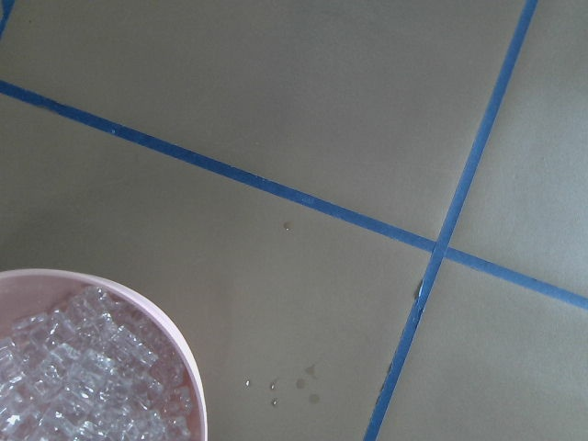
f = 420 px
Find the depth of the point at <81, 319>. 31 cm
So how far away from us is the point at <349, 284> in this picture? 36 cm
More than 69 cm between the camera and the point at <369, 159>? no
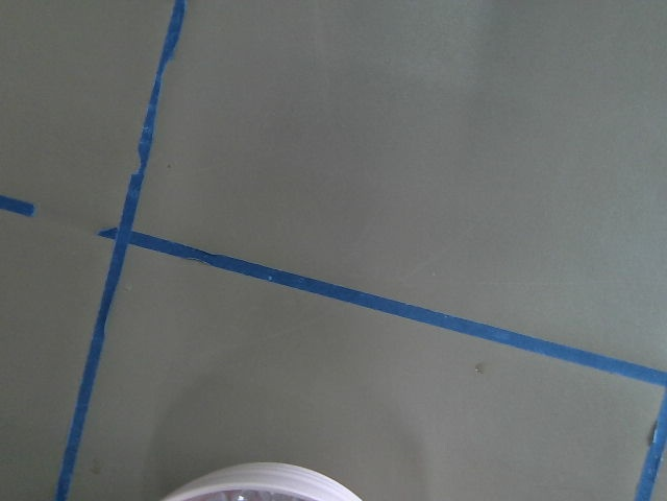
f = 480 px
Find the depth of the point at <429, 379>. 34 cm
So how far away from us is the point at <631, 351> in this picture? 33 cm
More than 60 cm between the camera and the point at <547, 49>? no
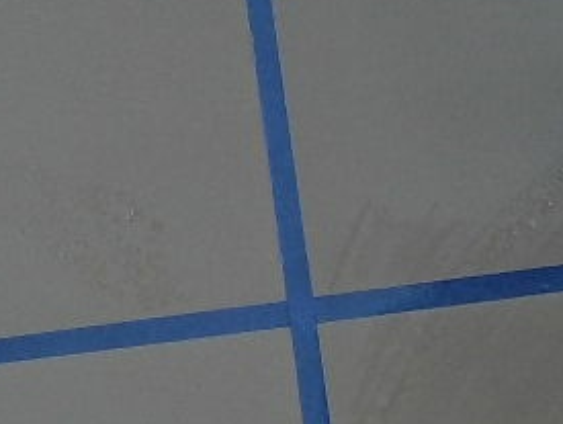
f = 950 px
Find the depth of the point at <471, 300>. 36 cm
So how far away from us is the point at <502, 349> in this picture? 36 cm
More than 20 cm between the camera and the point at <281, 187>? yes
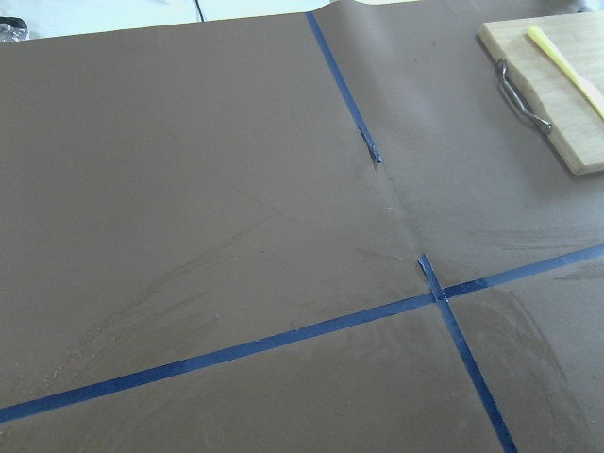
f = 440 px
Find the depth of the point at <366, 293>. 39 cm
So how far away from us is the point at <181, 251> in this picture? 39 cm
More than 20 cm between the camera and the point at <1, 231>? yes
